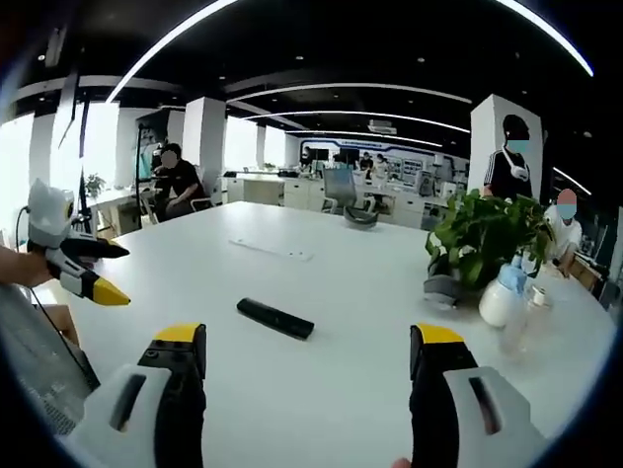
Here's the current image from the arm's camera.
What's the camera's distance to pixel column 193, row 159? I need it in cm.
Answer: 351.6 centimetres
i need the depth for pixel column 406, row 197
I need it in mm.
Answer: 2477 millimetres
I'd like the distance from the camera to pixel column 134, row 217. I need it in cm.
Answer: 176.5 centimetres
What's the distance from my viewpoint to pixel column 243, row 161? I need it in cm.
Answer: 480.4 centimetres
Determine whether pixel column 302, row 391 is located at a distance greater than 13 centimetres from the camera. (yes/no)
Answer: yes
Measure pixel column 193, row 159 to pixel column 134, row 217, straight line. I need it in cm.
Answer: 221.4 centimetres
